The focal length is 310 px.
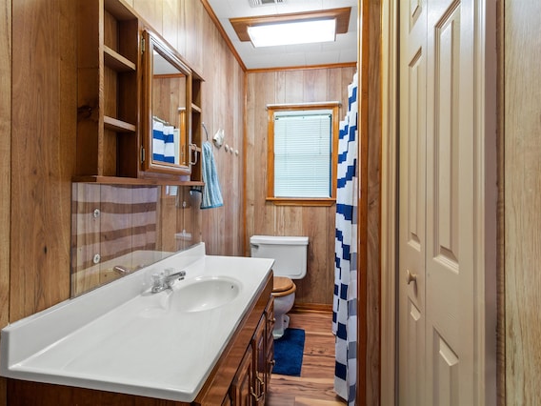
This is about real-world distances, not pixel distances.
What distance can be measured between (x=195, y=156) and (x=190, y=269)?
1.94 feet

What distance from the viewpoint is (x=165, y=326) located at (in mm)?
932

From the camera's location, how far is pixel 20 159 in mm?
757

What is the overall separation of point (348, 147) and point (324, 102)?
1219 millimetres

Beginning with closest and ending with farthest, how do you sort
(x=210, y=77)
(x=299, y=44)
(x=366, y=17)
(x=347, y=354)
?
(x=366, y=17)
(x=347, y=354)
(x=210, y=77)
(x=299, y=44)

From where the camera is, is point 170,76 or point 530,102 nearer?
point 530,102

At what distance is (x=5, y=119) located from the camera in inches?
28.4

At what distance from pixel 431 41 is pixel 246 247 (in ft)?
8.12

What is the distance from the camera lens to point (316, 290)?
2962mm

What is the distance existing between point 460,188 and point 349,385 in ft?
4.72

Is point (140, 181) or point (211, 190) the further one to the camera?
point (211, 190)

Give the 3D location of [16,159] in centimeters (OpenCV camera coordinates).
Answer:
(-63, -11, 75)

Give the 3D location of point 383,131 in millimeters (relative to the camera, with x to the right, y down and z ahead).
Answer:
(474, -299, 1300)

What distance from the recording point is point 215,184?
187cm

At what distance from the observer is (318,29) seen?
2269 mm

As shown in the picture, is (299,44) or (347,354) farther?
(299,44)

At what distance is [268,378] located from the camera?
1.67 m

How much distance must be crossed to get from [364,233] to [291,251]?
1.55m

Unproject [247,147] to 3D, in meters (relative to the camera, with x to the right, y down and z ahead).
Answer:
(-0.24, -0.56, 3.08)

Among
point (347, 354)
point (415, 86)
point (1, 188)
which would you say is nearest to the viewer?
point (1, 188)

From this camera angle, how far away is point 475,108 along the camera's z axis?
22.5 inches

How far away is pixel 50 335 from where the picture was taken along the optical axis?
81cm

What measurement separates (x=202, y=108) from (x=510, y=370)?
1.70 metres
